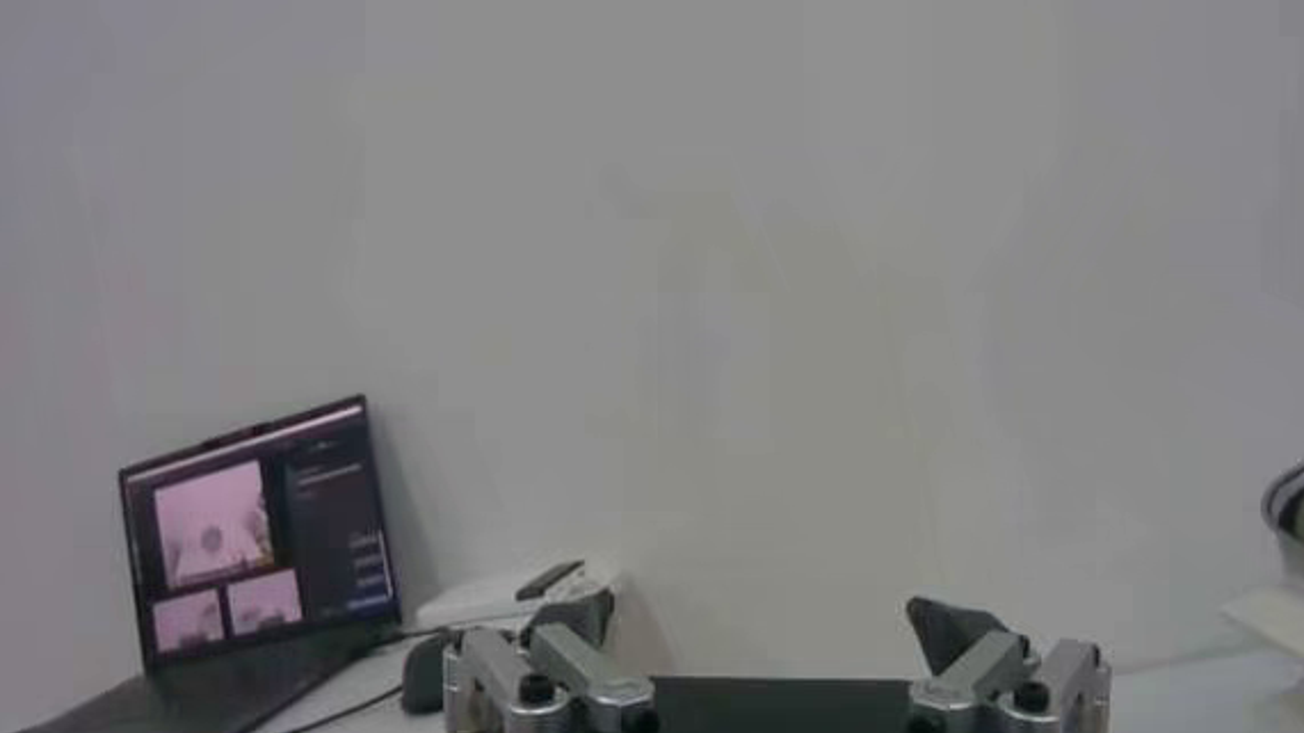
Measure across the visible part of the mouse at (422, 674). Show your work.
Actual size ≈ 5.7 cm
Edge pixels: (419, 712), (427, 637)
Apparent size = √((427 - 419)² + (712 - 637)²) = 75 px
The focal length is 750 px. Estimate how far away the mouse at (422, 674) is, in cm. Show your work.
Depth = focal length · actual size / apparent size = 750 · 5.7 / 75 = 57.0 cm
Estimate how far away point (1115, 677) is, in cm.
69.8
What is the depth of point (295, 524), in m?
0.843
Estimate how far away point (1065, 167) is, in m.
0.663
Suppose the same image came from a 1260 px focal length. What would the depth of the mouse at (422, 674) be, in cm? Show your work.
Depth = focal length · actual size / apparent size = 1260 · 5.7 / 75 = 95.8 cm
